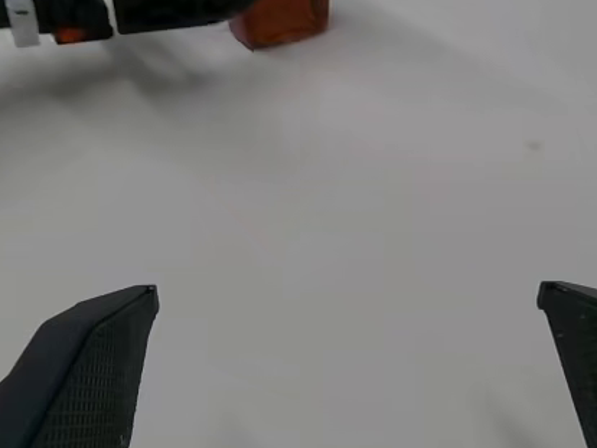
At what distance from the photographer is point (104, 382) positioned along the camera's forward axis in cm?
7.6

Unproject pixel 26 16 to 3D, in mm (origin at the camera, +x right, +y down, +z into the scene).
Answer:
(-128, -98, 268)

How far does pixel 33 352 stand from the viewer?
0.232ft

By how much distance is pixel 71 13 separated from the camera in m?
0.272

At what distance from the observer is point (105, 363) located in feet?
0.253

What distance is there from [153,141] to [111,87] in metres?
0.058

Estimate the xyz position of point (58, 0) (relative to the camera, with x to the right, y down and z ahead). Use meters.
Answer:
(-0.113, -0.105, 0.269)

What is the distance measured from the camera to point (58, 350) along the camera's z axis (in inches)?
2.77

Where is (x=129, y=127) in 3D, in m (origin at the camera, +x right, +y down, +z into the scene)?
(-0.084, -0.047, 0.282)

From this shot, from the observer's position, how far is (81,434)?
0.068 metres

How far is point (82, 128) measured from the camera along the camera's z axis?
0.282m

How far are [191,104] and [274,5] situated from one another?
7.8cm

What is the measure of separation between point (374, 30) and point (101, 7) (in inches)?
6.21

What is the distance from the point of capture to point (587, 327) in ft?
0.291

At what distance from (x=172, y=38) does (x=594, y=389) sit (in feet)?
1.039

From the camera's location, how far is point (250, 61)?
0.325 m
